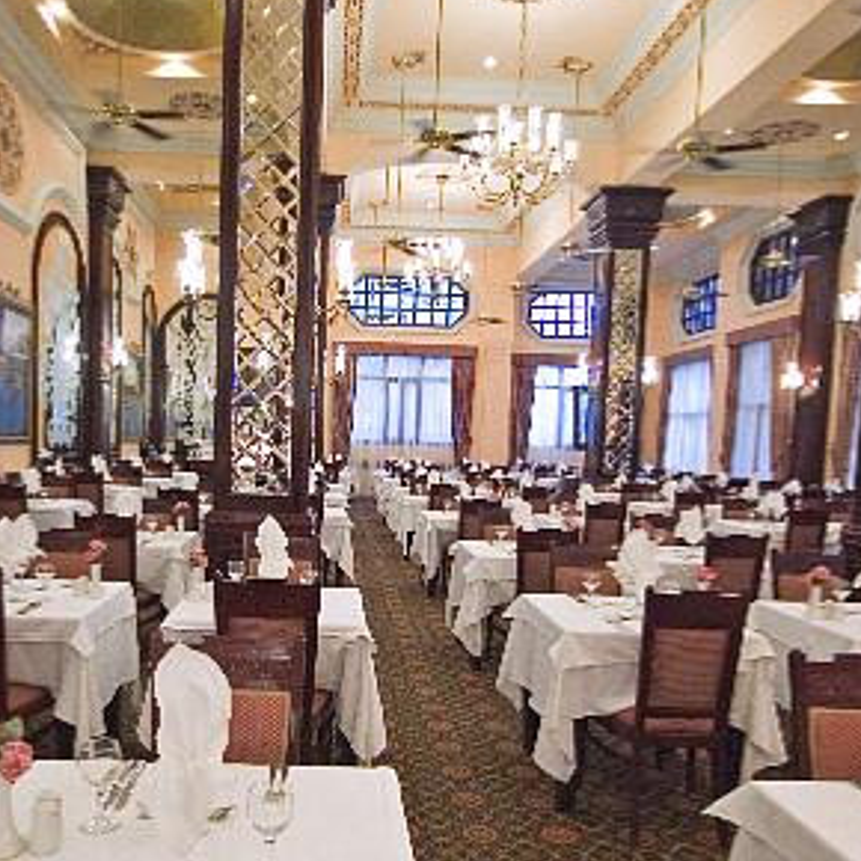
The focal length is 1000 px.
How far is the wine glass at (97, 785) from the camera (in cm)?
235.0
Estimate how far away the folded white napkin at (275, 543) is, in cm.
480.1
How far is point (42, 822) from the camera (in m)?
1.931
